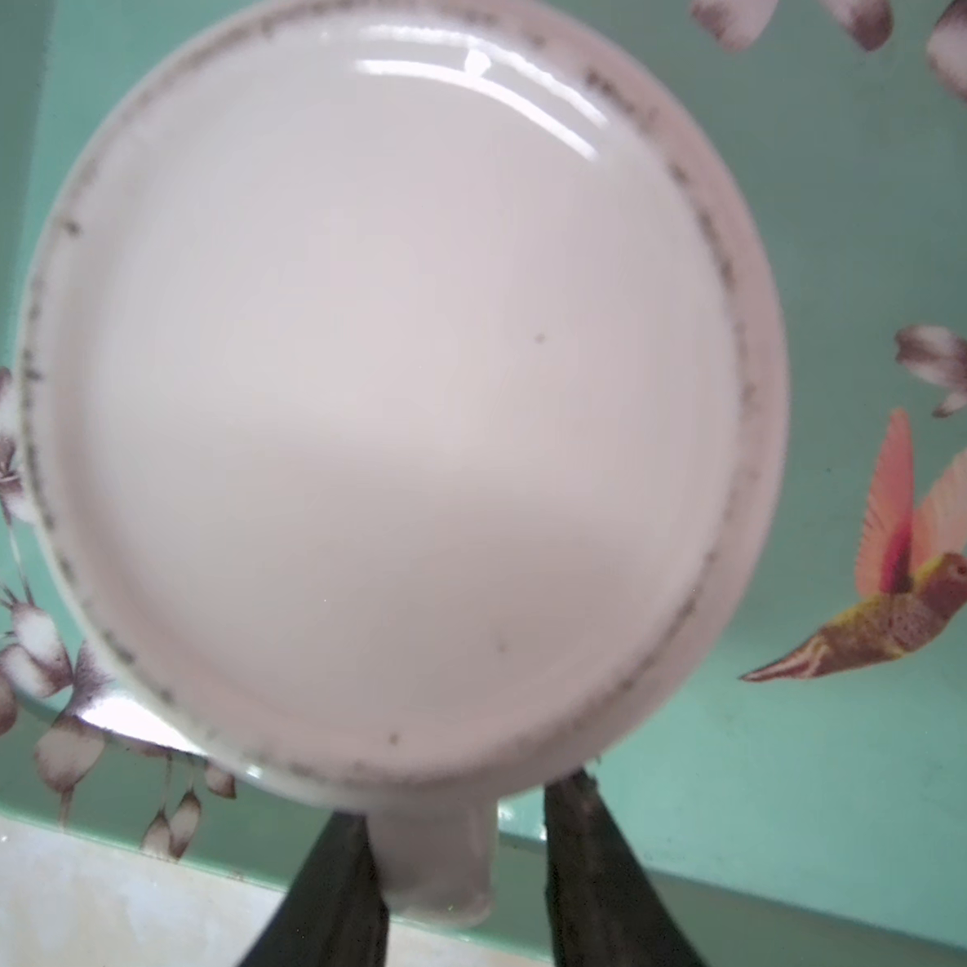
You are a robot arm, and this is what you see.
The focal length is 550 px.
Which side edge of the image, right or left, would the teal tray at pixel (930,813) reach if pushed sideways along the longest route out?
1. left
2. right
1.
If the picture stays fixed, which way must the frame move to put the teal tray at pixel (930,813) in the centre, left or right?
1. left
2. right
2.
